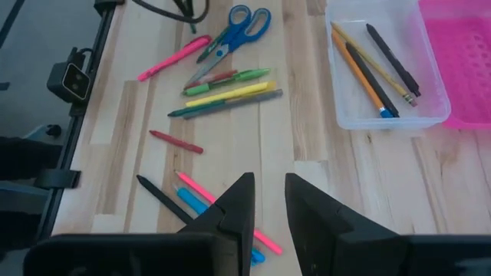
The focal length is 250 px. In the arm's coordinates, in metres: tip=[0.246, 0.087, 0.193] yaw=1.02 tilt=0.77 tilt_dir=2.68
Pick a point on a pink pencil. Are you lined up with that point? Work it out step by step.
Pink pencil: pixel (261, 237)
Where the gripper would land if it went straight down: (269, 223)
Offset right in the picture ≈ -0.010 m
Offset up in the picture ≈ -0.017 m
Picture right, in the arm's axes = (cos(yaw), sin(yaw)) = (cos(1.02), sin(1.02)) = (0.523, 0.852)
Picture up, in the arm's axes = (-sin(yaw), cos(yaw)) = (-0.852, 0.523)
Move = offset right * picture right + offset up * picture up = -0.010 * (0.523, 0.852) + (-0.017) * (-0.852, 0.523) = (0.009, -0.017) m
Goal = tip + move = (0.246, 0.087) + (0.009, -0.017) = (0.255, 0.070) m
Length of the move = sqrt(0.009^2 + (-0.017)^2) = 0.019 m
Lined up (within 0.02 m)? 0.019 < 0.02, so yes
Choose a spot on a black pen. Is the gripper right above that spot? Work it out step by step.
Black pen: pixel (408, 80)
Where the gripper would land if it went straight down: (269, 223)
Offset right in the picture ≈ 0.199 m
Offset up in the picture ≈ 0.187 m
Picture right, in the arm's axes = (cos(yaw), sin(yaw)) = (cos(1.02), sin(1.02)) = (0.523, 0.852)
Picture up, in the arm's axes = (-sin(yaw), cos(yaw)) = (-0.852, 0.523)
Move = offset right * picture right + offset up * picture up = 0.199 * (0.523, 0.852) + 0.187 * (-0.852, 0.523) = (-0.055, 0.267) m
Goal = tip + move = (0.246, 0.087) + (-0.055, 0.267) = (0.191, 0.354) m
Length of the move = sqrt((-0.055)^2 + 0.267^2) = 0.273 m
Lined up (within 0.02 m)? 0.273 >= 0.02, so no
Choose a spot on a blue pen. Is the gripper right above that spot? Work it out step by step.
Blue pen: pixel (185, 195)
Where the gripper would land if it went straight down: (269, 223)
Offset right in the picture ≈ -0.106 m
Offset up in the picture ≈ 0.033 m
Picture right, in the arm's axes = (cos(yaw), sin(yaw)) = (cos(1.02), sin(1.02)) = (0.523, 0.852)
Picture up, in the arm's axes = (-sin(yaw), cos(yaw)) = (-0.852, 0.523)
Move = offset right * picture right + offset up * picture up = -0.106 * (0.523, 0.852) + 0.033 * (-0.852, 0.523) = (-0.084, -0.073) m
Goal = tip + move = (0.246, 0.087) + (-0.084, -0.073) = (0.162, 0.014) m
Length of the move = sqrt((-0.084)^2 + (-0.073)^2) = 0.111 m
Lined up (within 0.02 m)? 0.111 >= 0.02, so no
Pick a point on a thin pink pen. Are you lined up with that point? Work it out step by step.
Thin pink pen: pixel (202, 41)
Where the gripper would land if it went straight down: (269, 223)
Offset right in the picture ≈ -0.102 m
Offset up in the picture ≈ 0.287 m
Picture right, in the arm's axes = (cos(yaw), sin(yaw)) = (cos(1.02), sin(1.02)) = (0.523, 0.852)
Picture up, in the arm's axes = (-sin(yaw), cos(yaw)) = (-0.852, 0.523)
Move = offset right * picture right + offset up * picture up = -0.102 * (0.523, 0.852) + 0.287 * (-0.852, 0.523) = (-0.298, 0.063) m
Goal = tip + move = (0.246, 0.087) + (-0.298, 0.063) = (-0.052, 0.150) m
Length of the move = sqrt((-0.298)^2 + 0.063^2) = 0.305 m
Lined up (within 0.02 m)? 0.305 >= 0.02, so no
